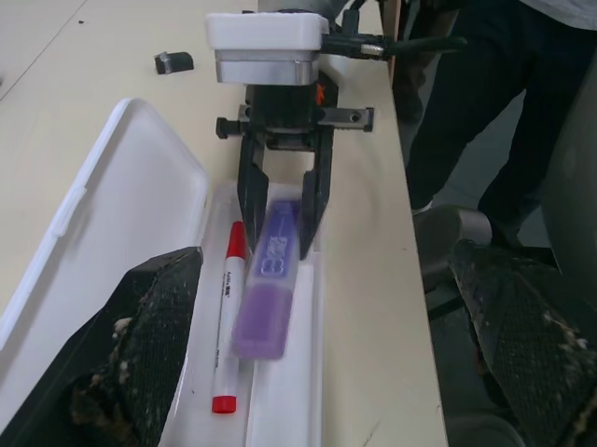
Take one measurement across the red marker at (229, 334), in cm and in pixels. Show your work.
Physical span ≈ 12.6 cm
Opposite edges: (223, 414), (238, 221)
Span in the image = √((238 − 223)² + (414 − 221)²) = 194 px
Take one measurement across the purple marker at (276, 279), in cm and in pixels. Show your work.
Physical span ≈ 2.6 cm
Opposite edges: (248, 275), (295, 282)
Span in the image = √((295 − 248)² + (282 − 275)²) = 48 px
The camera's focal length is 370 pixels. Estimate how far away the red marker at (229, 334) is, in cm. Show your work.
Distance = focal length × physical span ÷ span in the image = 370 × 12.6 ÷ 194 = 24.0 cm
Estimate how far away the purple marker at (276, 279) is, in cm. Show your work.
Distance = focal length × physical span ÷ span in the image = 370 × 2.6 ÷ 48 = 20.0 cm
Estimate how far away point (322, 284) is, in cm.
25.5
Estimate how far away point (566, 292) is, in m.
0.07
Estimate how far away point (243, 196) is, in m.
0.22
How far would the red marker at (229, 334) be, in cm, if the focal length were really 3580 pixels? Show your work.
Distance = focal length × physical span ÷ span in the image = 3580 × 12.6 ÷ 194 = 232.5 cm
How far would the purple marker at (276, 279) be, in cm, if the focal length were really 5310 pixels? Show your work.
Distance = focal length × physical span ÷ span in the image = 5310 × 2.6 ÷ 48 = 287.6 cm
